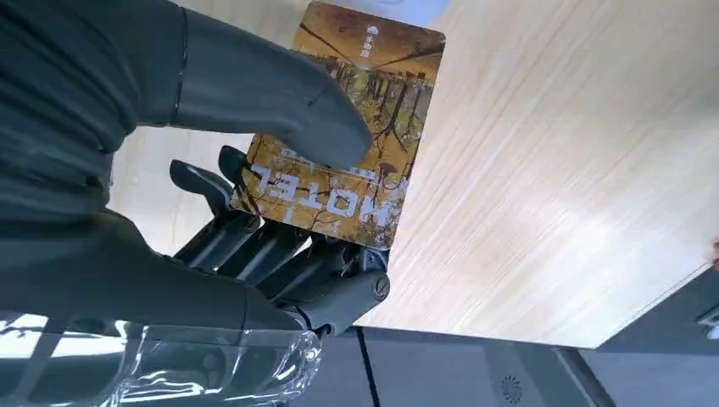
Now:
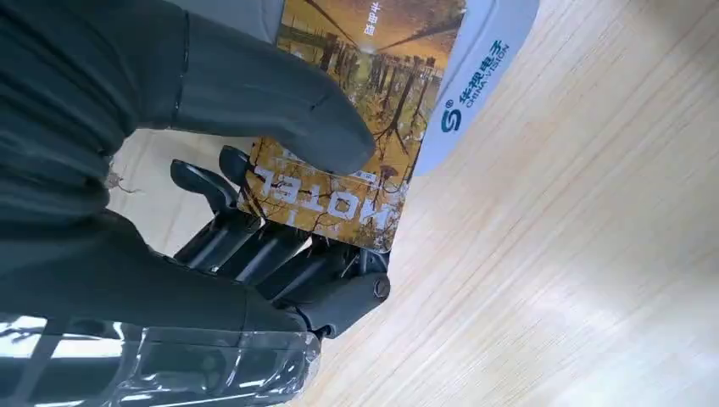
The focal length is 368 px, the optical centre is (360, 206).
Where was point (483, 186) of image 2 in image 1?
[470, 23]
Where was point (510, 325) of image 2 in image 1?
[501, 167]
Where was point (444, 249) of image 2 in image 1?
[440, 93]
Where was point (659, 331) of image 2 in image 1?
[626, 163]
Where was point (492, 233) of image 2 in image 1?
[480, 72]
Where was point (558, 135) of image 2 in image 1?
out of view
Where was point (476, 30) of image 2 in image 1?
out of view
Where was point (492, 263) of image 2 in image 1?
[482, 104]
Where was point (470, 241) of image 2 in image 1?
[462, 82]
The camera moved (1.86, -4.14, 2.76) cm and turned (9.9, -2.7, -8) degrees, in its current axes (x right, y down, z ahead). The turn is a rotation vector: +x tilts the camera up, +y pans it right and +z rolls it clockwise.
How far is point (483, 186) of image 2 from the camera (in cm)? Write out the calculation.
In image 1: (470, 23)
Lens distortion: small
With the camera's turn undone = (470, 23) rotated by (-9.9, 2.7, 8) degrees = (501, 111)
Disparity in y = 111 − 186 = -75 px
Pixels from centre = 111 − 206 = -95 px
Depth = (focal length × move down − pixels from centre × move ahead) / disparity = (368 × (-4.14) − (-95) × 2.76) / (-75) = (-1523.52 − (-262.2)) / (-75) = -1261.32 / (-75) = 16.8 cm
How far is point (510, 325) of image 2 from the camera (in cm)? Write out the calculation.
In image 1: (501, 167)
Lens distortion: small
With the camera's turn undone = (501, 167) rotated by (-9.9, 2.7, 8) degrees = (521, 252)
Disparity in y = 252 − 325 = -73 px
Pixels from centre = 252 − 206 = 46 px
Depth = (focal length × move down − pixels from centre × move ahead) / disparity = (368 × (-4.14) − 46 × 2.76) / (-73) = (-1523.52 − 126.96) / (-73) = -1650.48 / (-73) = 22.6 cm
